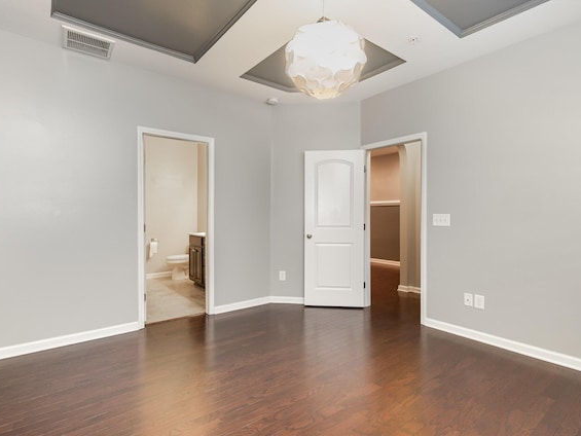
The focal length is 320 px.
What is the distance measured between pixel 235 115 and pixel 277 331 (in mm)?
2625

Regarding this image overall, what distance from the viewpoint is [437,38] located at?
8.91 ft

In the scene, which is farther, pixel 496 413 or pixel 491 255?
pixel 491 255

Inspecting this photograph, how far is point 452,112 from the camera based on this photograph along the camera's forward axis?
10.7 ft

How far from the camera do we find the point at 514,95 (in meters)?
2.84

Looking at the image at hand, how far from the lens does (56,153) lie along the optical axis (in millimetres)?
2793

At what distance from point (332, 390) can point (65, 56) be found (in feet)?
11.6

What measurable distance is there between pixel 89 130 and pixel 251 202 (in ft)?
6.36

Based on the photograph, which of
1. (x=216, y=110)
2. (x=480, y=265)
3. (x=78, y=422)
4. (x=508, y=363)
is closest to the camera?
(x=78, y=422)

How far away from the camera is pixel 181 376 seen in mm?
2305

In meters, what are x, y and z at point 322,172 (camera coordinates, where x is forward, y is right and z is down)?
(4.17, 0.41, -0.59)

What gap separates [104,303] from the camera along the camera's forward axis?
3046mm

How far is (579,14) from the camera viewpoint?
243cm

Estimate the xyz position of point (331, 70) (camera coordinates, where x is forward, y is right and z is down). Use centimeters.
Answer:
(191, 24, -88)

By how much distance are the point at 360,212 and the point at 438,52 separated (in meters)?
1.88

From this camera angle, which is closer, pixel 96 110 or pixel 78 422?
pixel 78 422

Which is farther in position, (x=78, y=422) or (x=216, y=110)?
(x=216, y=110)

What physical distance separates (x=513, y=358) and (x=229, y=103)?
12.7 feet

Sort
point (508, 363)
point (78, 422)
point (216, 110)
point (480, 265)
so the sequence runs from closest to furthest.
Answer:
1. point (78, 422)
2. point (508, 363)
3. point (480, 265)
4. point (216, 110)

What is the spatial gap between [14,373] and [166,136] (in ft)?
8.01

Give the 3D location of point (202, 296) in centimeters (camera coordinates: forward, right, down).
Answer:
(463, -129, 115)

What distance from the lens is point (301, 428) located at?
175cm

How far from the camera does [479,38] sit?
8.98 feet
